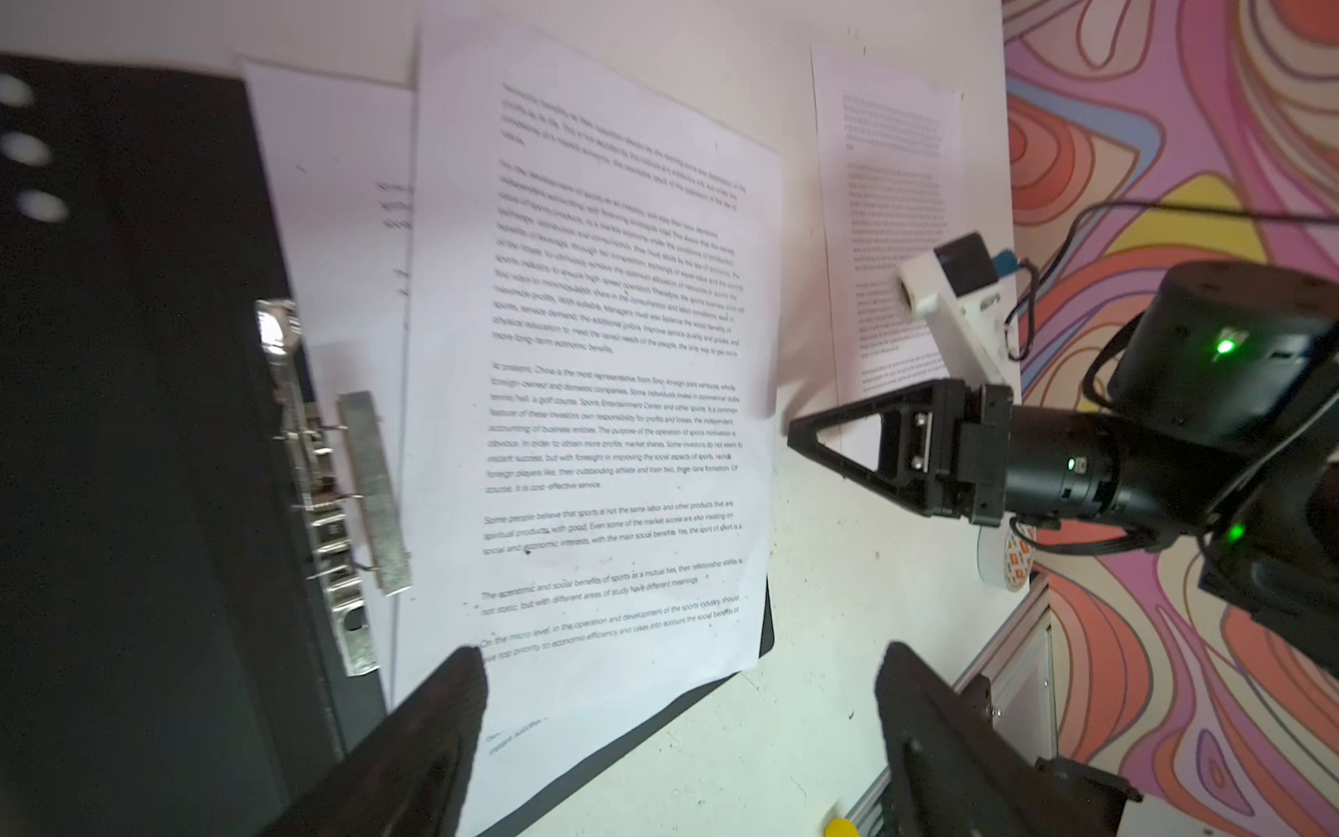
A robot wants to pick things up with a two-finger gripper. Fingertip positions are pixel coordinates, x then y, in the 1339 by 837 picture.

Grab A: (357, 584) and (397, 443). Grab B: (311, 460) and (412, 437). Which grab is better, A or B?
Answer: B

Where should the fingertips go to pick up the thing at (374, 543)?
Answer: [[317, 502], [421, 475]]

